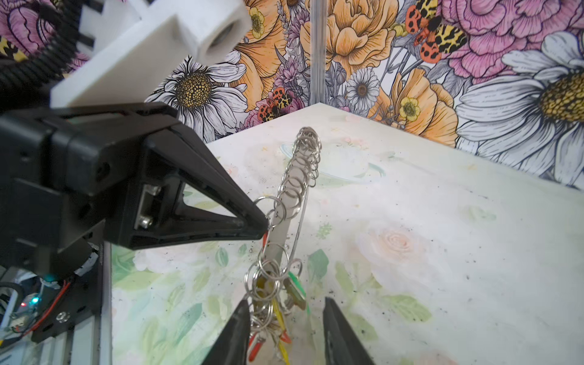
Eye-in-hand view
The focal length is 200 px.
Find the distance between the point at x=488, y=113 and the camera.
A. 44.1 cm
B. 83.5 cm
A.
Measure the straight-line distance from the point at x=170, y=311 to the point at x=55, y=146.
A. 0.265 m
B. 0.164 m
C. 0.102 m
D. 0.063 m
A.
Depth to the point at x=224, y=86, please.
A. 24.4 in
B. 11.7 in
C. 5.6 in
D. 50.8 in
A.
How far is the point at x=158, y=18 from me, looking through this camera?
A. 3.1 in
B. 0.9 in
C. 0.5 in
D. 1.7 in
A.
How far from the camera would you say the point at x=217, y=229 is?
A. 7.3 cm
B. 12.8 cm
B.
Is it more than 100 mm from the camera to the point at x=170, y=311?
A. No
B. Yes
B.
